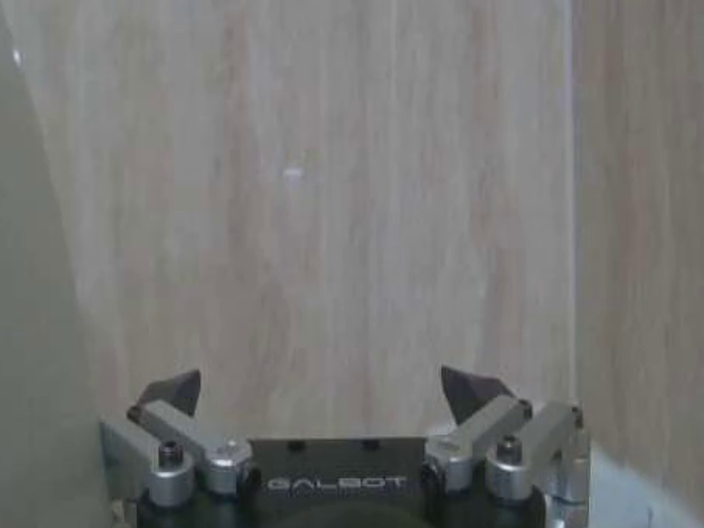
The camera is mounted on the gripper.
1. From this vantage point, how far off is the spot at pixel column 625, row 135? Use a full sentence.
The depth at the spot at pixel column 625, row 135 is 20 in.
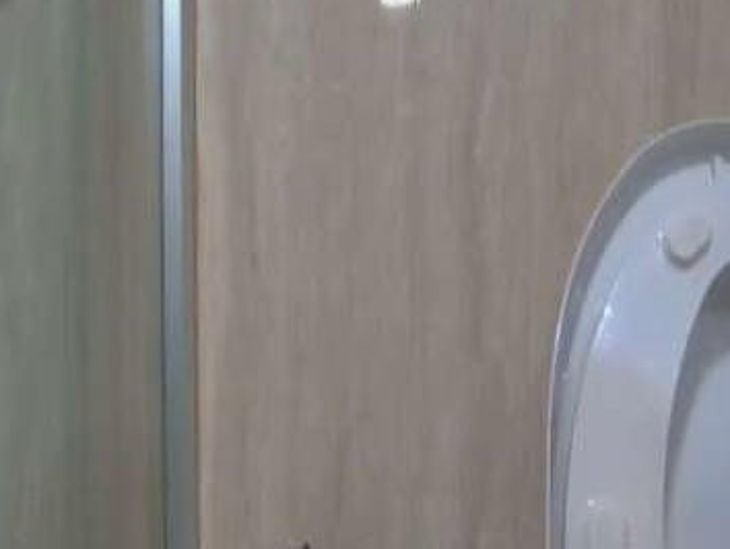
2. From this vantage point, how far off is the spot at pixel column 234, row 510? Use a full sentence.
The depth at the spot at pixel column 234, row 510 is 34 in.
